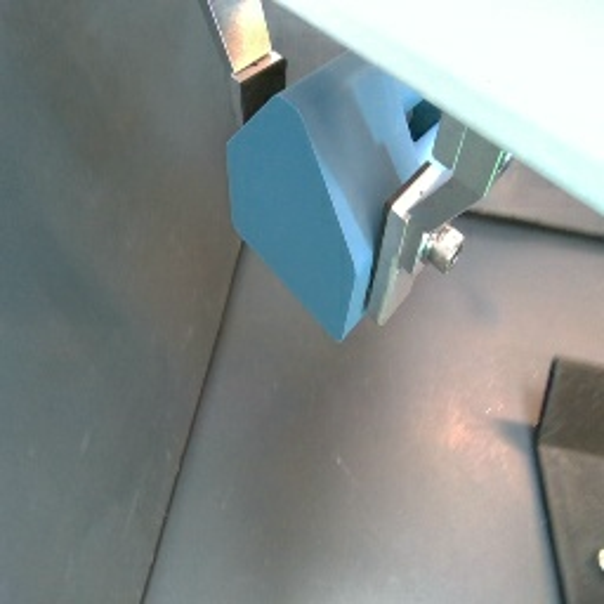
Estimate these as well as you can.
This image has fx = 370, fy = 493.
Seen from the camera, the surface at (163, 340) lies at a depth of 21 centimeters.
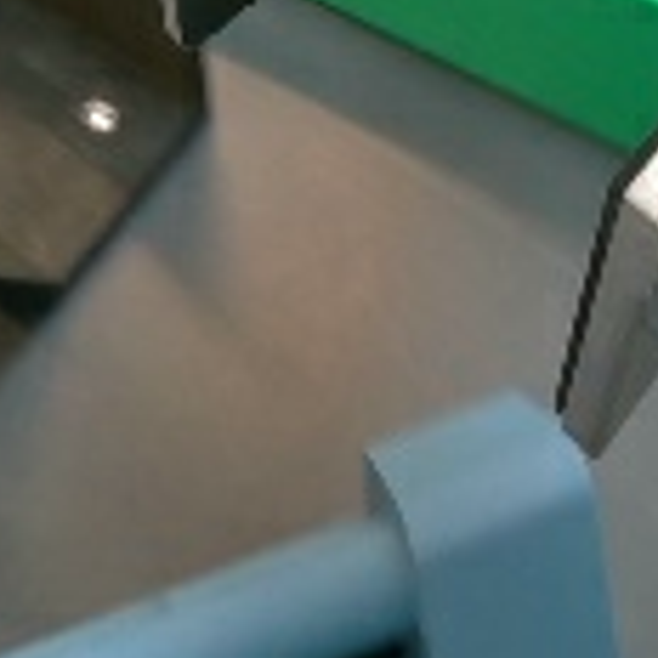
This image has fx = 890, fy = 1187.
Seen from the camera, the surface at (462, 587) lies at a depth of 18 centimeters.
